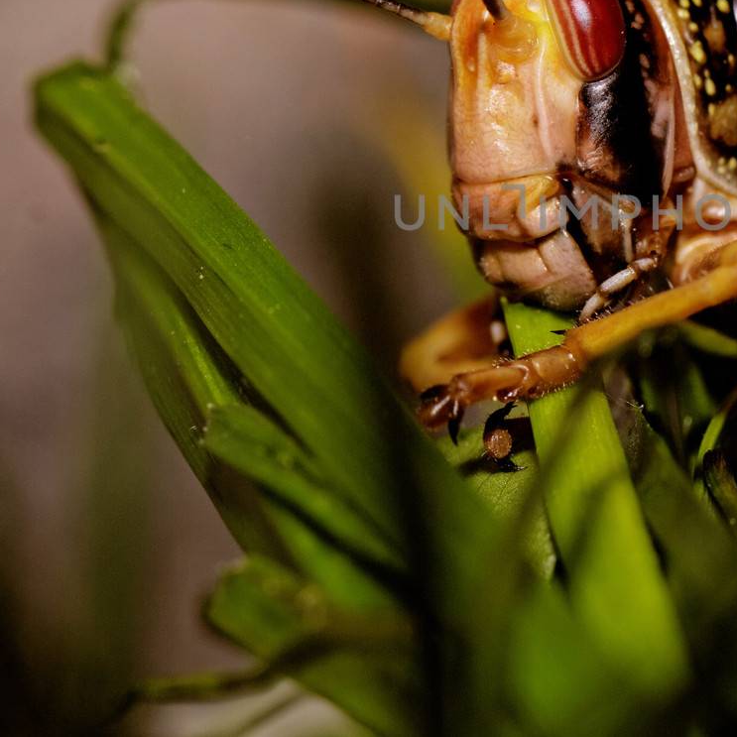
Is the gap between the camera and the blade of grass located at column 266, row 326 smaller than 3 inches? (Y/N)

Y

Is the gap between the camera and point column 330, row 374 smaller than 2 inches? (Y/N)

Y

Is the gap between the camera and point column 394, row 510 smaller than 3 inches? (Y/N)

Y

Is the gap between the camera and point column 629, row 251 smaller than 1 inch? (Y/N)

N

Is the gap between the camera and point column 225, row 258 smaller than 0.8 inches? (Y/N)

N

What's the 3D distance the blade of grass located at column 266, row 326 to point column 629, row 251? Tell me briefly.

Somewhere around 0.4 inches.

Can you measure point column 394, row 510 to point column 225, row 258? Tell me briefly.

Looks like 0.3 inches.

